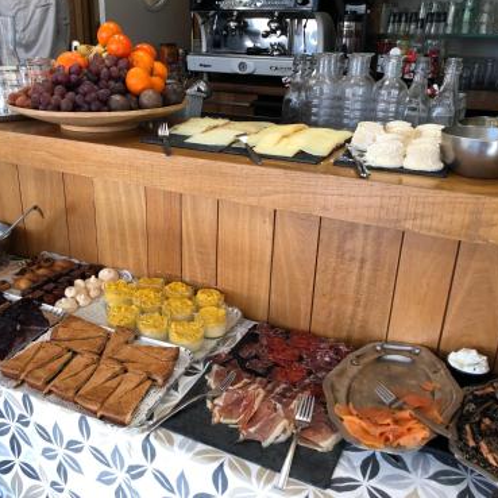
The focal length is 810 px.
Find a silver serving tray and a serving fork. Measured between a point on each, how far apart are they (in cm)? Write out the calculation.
Silver serving tray: pixel (143, 405), depth ≈ 162.1 cm
Serving fork: pixel (298, 427), depth ≈ 153.0 cm
Offset across the image ≈ 29.8 cm
Depth offset = 162.1 - 153.0 = 9.1 cm
Total distance = √(offset across the image² + depth offset²) = √(29.8² + 9.1²) = 31.2 cm
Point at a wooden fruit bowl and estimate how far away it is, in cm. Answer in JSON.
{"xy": [100, 118], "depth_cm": 181.4}
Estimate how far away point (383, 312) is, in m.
1.76
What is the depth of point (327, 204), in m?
1.62
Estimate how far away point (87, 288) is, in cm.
198.4
